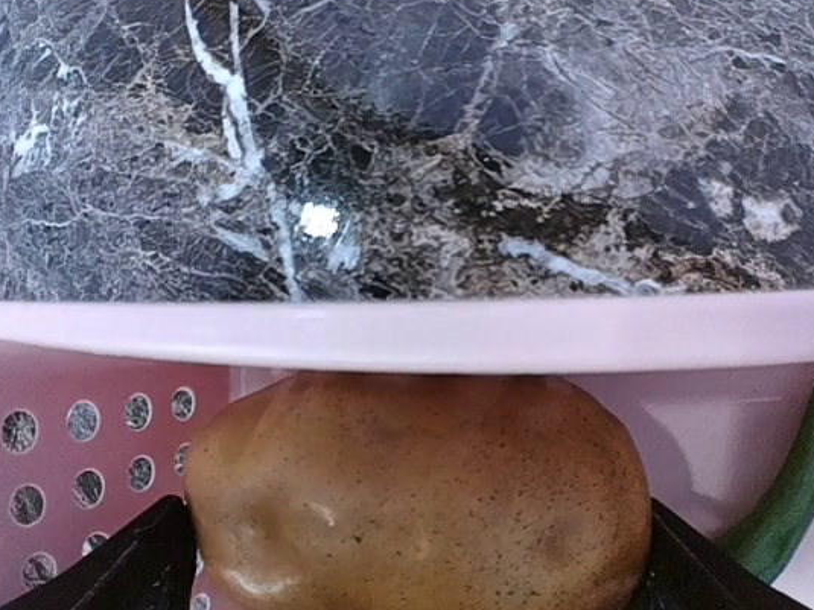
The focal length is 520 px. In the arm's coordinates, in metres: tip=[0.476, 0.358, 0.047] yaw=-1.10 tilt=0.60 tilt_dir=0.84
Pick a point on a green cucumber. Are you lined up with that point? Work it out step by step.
Green cucumber: at (763, 542)
Spot straight below the gripper: (410, 534)
Gap right in the picture ≈ 0.077 m
Gap up in the picture ≈ -0.009 m
Picture right, in the arm's axes = (cos(yaw), sin(yaw)) = (cos(-1.10), sin(-1.10)) = (0.454, -0.891)
Picture up, in the arm's axes = (-sin(yaw), cos(yaw)) = (0.891, 0.454)
Move = gap right × picture right + gap up × picture up = 0.077 × (0.454, -0.891) + (-0.009) × (0.891, 0.454) = (0.027, -0.073) m
Goal = tip + move = (0.476, 0.358) + (0.027, -0.073) = (0.503, 0.285) m
Distance to move = √(0.027² + (-0.073)²) = 0.078 m
Lined up (within 0.02 m)? 0.078 ≥ 0.02, so no
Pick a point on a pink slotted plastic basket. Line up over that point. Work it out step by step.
Pink slotted plastic basket: at (69, 405)
Spot straight below the gripper: (410, 534)
Gap right in the picture ≈ -0.057 m
Gap up in the picture ≈ 0.025 m
Picture right, in the arm's axes = (cos(yaw), sin(yaw)) = (cos(-1.10), sin(-1.10)) = (0.454, -0.891)
Picture up, in the arm's axes = (-sin(yaw), cos(yaw)) = (0.891, 0.454)
Move = gap right × picture right + gap up × picture up = -0.057 × (0.454, -0.891) + 0.025 × (0.891, 0.454) = (-0.004, 0.062) m
Goal = tip + move = (0.476, 0.358) + (-0.004, 0.062) = (0.472, 0.420) m
Distance to move = √((-0.004)² + 0.062²) = 0.062 m
Lined up to begin with (within 0.02 m)? 0.062 ≥ 0.02, so no
